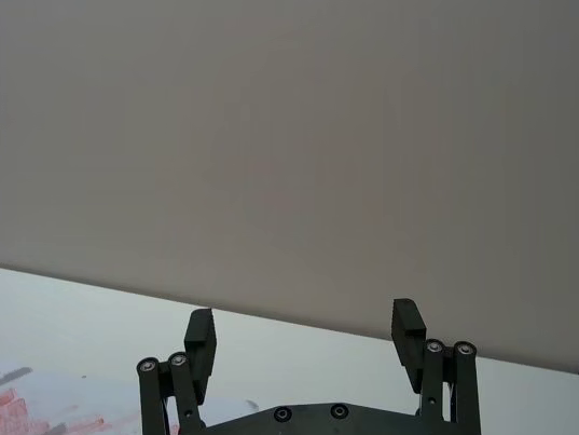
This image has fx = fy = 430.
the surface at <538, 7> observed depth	12.7 inches
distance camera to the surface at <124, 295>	18.4 inches
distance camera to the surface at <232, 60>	15.3 inches
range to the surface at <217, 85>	15.7 inches
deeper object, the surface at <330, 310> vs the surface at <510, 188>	the surface at <330, 310>
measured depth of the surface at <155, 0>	15.2 inches
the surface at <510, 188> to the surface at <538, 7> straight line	5.8 inches
